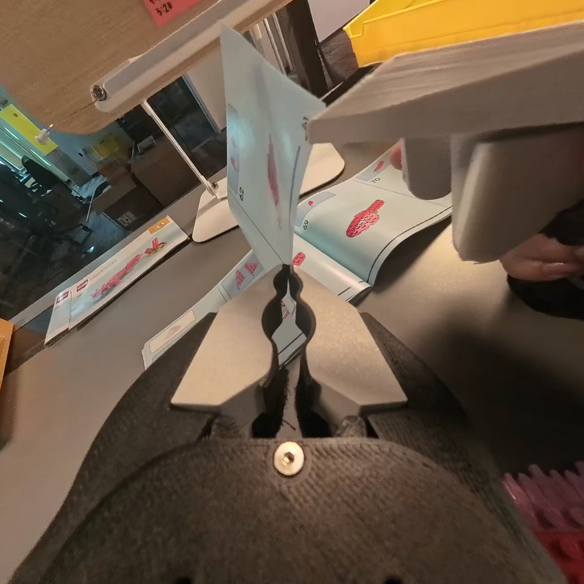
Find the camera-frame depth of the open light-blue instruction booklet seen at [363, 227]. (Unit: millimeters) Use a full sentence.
The open light-blue instruction booklet seen at [363, 227] is at a depth of 201 millimeters.
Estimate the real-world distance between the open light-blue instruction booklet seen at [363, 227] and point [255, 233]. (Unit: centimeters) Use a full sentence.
Between the open light-blue instruction booklet seen at [363, 227] and point [255, 233], the distance is 9.6 centimeters.
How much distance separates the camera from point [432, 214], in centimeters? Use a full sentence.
The estimated depth of point [432, 214] from the camera is 19.5 centimeters.
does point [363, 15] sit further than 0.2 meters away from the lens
Yes
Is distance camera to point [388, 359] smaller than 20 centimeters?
Yes
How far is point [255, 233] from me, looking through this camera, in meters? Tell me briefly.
Along the camera's viewing axis, point [255, 233] is 0.153 meters out.
